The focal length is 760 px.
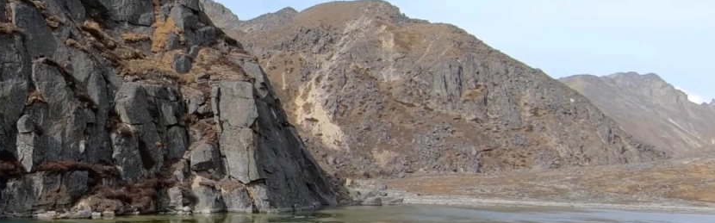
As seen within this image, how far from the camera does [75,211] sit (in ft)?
209

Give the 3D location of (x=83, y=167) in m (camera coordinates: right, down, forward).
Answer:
(-25.00, 5.12, 66.60)

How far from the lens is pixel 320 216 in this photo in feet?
234

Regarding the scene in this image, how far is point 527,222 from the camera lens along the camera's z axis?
68385 mm

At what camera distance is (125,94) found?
7336cm

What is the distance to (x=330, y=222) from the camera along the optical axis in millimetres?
63344

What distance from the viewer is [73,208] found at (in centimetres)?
6402

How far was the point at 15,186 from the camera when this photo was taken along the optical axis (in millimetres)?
61682

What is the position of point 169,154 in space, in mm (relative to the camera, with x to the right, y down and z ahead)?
(-19211, 4390, 75387)

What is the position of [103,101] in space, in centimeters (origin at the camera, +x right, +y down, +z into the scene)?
(-2476, -101, 7150)

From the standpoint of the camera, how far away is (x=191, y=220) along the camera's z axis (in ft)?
203

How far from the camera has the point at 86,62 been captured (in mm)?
71466
